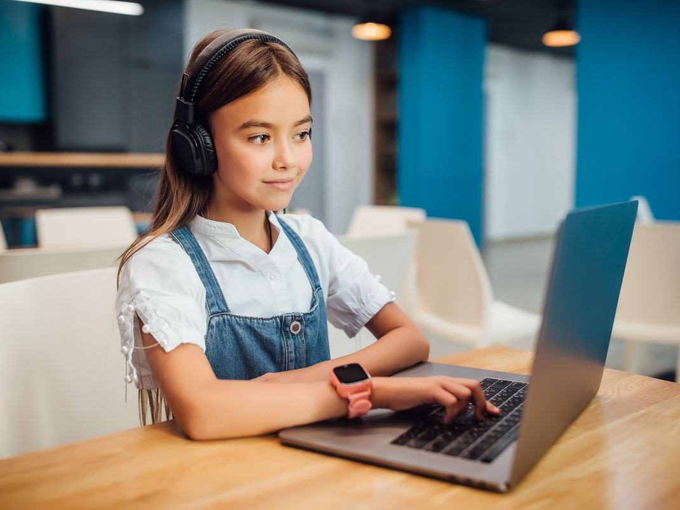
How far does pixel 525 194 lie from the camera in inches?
404

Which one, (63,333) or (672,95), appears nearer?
(63,333)

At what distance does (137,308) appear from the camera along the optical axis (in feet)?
2.78

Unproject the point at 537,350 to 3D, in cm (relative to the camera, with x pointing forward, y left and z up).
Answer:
(56, -17, -8)

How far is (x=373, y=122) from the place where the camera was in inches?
326

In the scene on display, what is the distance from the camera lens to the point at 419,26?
7550 millimetres

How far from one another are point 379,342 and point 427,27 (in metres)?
7.11

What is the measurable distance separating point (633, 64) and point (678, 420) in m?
5.39

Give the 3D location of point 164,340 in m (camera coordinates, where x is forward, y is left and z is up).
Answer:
(0.80, 0.22, -0.11)

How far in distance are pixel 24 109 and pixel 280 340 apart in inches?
220

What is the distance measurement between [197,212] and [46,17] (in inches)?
221

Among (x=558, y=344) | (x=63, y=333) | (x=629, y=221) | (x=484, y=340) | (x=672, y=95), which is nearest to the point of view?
(x=558, y=344)

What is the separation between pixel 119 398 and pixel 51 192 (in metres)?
5.08

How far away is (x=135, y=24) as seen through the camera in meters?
6.10

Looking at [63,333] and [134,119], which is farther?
[134,119]

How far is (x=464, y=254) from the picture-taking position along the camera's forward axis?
2316mm

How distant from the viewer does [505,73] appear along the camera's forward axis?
964 cm

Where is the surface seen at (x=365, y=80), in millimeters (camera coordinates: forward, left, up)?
(8200, -328, 2242)

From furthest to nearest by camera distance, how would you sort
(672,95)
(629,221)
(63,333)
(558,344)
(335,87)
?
(335,87) → (672,95) → (63,333) → (629,221) → (558,344)

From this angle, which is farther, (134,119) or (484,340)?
(134,119)

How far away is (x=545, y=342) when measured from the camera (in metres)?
0.58

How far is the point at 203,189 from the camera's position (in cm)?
107

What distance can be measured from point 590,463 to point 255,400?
1.23ft
